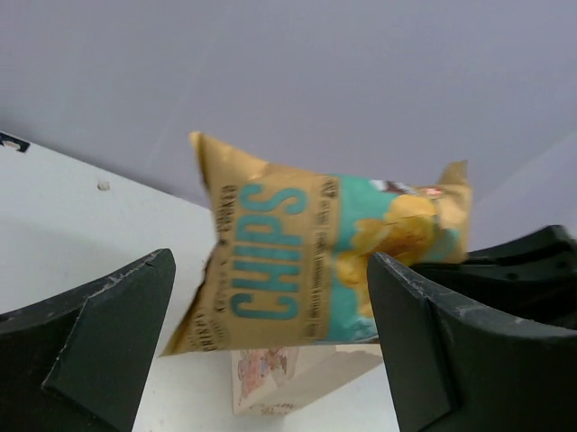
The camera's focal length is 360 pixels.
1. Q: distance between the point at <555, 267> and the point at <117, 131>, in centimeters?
approx 75.3 centimeters
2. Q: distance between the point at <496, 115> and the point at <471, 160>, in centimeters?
approx 12.7 centimeters
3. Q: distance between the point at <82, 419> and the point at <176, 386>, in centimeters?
approx 56.1 centimeters
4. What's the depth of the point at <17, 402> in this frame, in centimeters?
It's about 6.7 centimeters away.
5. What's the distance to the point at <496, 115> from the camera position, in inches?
31.9 inches.
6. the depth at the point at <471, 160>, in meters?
It's roughly 0.900 meters from the lens.
